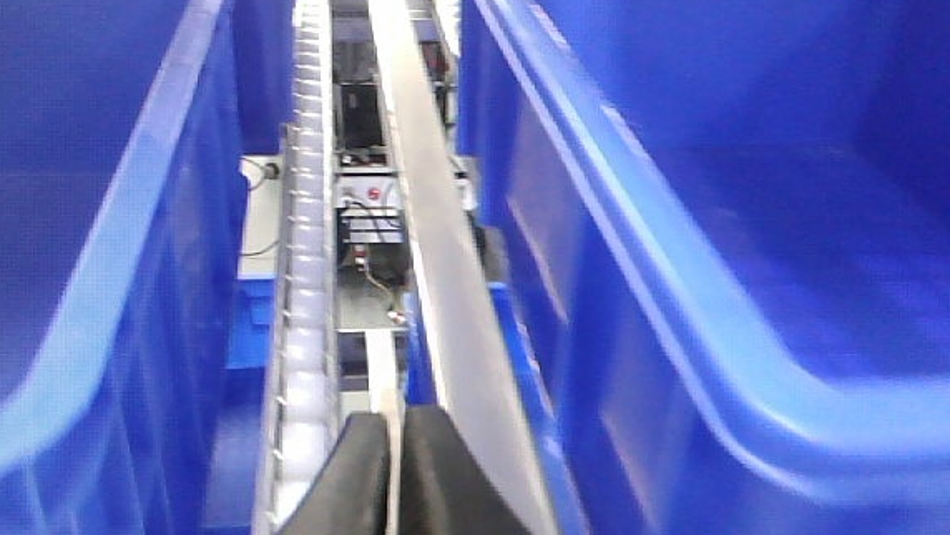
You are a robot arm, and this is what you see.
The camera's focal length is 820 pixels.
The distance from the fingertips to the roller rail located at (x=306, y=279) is 0.389 metres.
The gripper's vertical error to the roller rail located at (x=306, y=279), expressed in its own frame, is 0.126 metres down.
